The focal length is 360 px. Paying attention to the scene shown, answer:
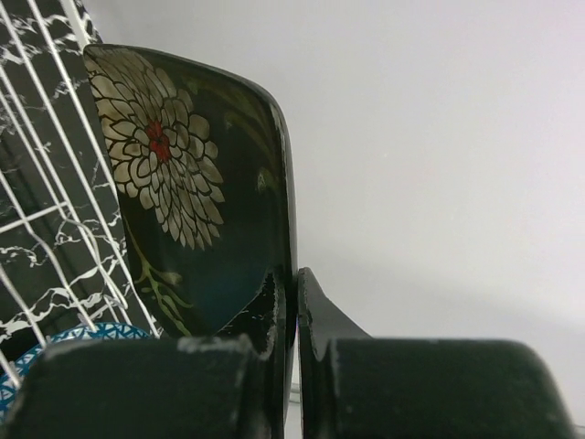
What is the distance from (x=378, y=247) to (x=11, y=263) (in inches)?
14.81

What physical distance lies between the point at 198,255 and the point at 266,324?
9.8 cm

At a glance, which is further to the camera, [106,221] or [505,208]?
[106,221]

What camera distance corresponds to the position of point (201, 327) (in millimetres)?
188

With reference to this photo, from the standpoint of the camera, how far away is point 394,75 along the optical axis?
320 millimetres

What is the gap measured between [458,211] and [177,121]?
318 millimetres

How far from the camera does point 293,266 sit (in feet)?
0.449

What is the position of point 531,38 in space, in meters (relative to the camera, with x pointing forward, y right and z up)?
(0.270, 0.180, 0.141)

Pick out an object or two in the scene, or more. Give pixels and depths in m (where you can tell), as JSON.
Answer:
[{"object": "blue patterned bowl", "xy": [55, 341]}, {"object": "floral dish", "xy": [184, 175], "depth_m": 0.159}]

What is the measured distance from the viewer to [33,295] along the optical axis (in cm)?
32.5

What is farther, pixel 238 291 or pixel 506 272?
pixel 506 272

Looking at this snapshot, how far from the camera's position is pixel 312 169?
0.410 metres

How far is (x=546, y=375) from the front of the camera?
3.1 centimetres

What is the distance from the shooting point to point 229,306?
171 mm

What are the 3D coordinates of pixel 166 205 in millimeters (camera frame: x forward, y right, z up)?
(172, -62, 9)

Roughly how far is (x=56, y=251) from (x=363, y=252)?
0.339m

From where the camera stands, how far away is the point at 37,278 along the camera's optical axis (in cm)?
32.9

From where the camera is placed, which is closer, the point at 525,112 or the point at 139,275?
the point at 139,275
